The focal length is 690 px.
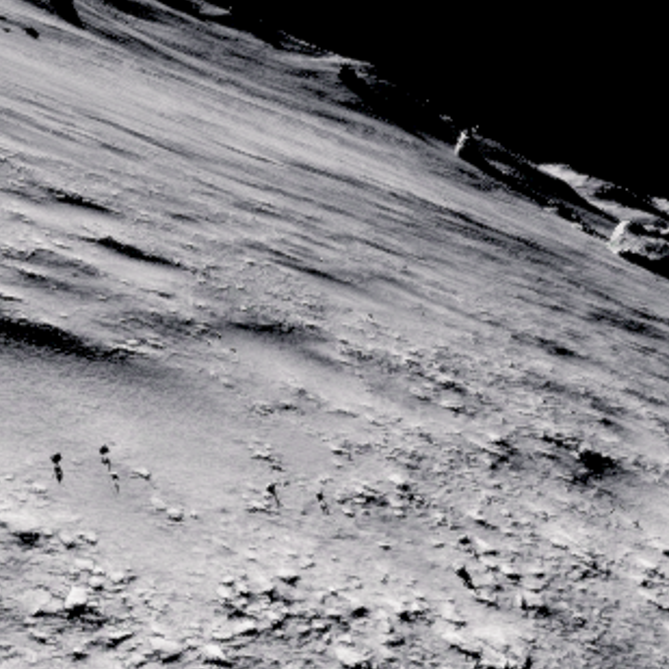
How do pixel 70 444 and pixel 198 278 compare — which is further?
pixel 198 278

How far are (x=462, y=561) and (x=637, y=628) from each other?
678 mm

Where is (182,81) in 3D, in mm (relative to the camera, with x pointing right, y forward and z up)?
(-7045, 30604, 11770)

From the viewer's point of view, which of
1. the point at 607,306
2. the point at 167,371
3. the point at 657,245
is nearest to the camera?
the point at 167,371

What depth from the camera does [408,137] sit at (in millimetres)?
73234

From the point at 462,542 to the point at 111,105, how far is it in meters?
13.8

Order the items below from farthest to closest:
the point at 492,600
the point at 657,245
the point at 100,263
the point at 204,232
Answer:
the point at 657,245 → the point at 204,232 → the point at 100,263 → the point at 492,600

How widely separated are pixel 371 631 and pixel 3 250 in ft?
8.92

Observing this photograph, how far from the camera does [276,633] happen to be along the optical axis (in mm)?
1778

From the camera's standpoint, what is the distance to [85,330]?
302 cm

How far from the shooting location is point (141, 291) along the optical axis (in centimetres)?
388

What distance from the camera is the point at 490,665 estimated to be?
80.7 inches

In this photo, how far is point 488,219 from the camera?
2704 cm

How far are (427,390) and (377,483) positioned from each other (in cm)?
166

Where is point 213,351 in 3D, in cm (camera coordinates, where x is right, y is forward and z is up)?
(-61, 346, -7)

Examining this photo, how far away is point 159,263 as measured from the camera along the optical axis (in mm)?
4600

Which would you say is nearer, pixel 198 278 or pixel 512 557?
pixel 512 557

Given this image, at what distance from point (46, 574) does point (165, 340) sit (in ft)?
5.89

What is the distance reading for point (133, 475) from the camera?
7.06ft

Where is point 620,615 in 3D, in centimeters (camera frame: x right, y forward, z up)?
(102, 269, -99)

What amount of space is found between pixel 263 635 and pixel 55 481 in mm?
710

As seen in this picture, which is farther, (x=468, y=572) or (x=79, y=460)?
(x=468, y=572)

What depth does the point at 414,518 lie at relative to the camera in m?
2.72
